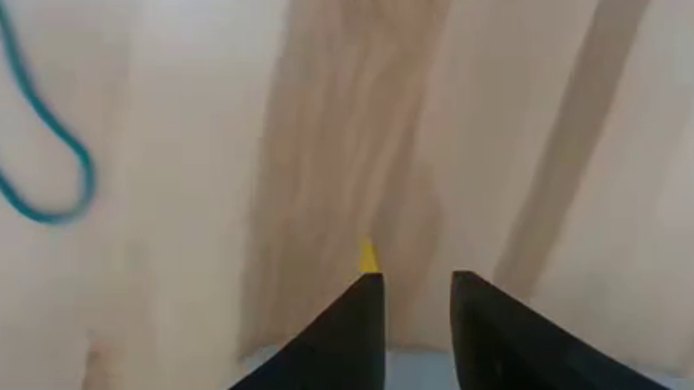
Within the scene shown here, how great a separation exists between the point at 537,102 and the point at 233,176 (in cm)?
10.1

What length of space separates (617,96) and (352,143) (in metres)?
0.086

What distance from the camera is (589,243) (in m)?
0.184

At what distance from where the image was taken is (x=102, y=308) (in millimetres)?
195

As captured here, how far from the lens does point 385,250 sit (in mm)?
186

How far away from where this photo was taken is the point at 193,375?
0.203 meters

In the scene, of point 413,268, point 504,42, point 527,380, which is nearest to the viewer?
point 527,380

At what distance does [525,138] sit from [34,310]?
18.1cm

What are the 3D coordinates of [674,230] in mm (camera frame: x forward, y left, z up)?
(182, -114, -12)

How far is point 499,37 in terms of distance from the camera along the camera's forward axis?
0.539 ft

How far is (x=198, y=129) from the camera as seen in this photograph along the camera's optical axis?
0.574ft

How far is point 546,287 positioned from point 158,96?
0.477ft

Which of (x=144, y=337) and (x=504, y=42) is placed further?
(x=144, y=337)

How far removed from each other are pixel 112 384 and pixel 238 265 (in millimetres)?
70

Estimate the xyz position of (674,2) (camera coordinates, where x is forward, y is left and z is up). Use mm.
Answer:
(160, -100, 59)

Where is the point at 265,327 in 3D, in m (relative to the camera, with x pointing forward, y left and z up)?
(0.196, 0.029, -0.048)

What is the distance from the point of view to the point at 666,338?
0.194m

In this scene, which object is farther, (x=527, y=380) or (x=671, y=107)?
(x=671, y=107)

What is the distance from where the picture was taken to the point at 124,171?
180 mm

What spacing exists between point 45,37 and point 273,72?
69mm

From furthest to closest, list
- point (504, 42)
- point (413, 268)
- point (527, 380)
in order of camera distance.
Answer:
point (413, 268) > point (504, 42) > point (527, 380)

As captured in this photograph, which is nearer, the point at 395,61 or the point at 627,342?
the point at 395,61

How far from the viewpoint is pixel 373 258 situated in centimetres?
18.7
